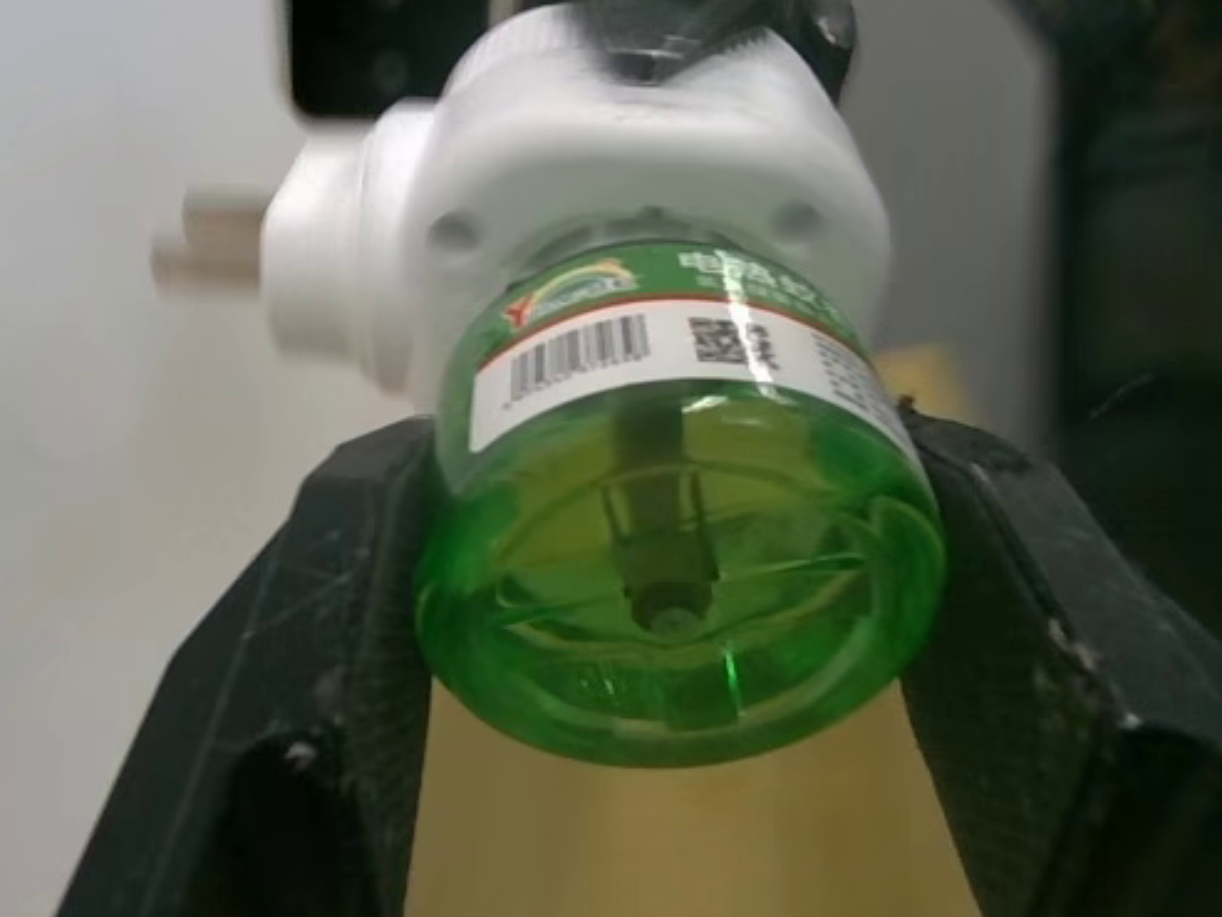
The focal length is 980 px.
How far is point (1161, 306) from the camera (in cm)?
89.4
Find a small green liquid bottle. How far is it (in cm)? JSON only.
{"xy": [680, 566], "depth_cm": 7.5}
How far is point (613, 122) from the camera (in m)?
0.090
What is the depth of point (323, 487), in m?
0.076
